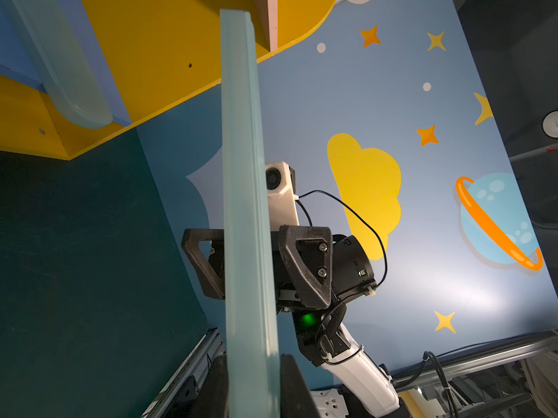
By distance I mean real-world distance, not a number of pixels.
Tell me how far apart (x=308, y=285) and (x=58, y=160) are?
472 mm

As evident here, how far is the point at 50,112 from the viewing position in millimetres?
379

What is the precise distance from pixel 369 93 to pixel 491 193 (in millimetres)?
416

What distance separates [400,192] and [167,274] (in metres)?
0.677

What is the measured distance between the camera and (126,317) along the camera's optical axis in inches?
15.73

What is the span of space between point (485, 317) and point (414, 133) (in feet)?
1.703

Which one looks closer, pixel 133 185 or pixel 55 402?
pixel 55 402

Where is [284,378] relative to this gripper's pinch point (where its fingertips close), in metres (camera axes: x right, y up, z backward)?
(0.010, 0.004, 0.016)

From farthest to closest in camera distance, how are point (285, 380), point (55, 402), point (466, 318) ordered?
point (466, 318)
point (55, 402)
point (285, 380)

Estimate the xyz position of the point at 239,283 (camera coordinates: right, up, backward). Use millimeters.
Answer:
(-15, -26, -83)

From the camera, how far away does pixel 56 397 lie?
25.0cm

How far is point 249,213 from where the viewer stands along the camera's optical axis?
0.091 meters

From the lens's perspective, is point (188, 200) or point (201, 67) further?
point (188, 200)

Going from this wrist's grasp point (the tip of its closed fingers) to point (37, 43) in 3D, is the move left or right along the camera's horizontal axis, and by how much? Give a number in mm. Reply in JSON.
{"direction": "left", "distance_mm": 232}

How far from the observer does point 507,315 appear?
68.5cm

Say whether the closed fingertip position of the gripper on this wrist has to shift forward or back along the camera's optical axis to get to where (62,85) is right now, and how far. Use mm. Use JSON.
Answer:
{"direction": "forward", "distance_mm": 145}

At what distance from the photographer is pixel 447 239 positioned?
0.697 meters

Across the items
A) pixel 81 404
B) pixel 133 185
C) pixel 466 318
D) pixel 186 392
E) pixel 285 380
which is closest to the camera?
pixel 285 380

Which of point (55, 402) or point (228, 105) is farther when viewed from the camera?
point (55, 402)

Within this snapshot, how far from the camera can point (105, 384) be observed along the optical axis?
318 mm

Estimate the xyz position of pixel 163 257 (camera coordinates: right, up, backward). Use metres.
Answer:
(-0.307, -0.122, -0.584)

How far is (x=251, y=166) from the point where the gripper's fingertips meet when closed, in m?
0.074

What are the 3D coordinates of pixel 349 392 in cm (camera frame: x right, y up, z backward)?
(13.9, -34.1, -45.3)

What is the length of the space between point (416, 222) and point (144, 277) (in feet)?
2.387

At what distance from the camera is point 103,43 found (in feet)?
1.219

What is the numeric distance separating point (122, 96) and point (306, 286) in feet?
1.375

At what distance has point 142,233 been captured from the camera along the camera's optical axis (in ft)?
1.760
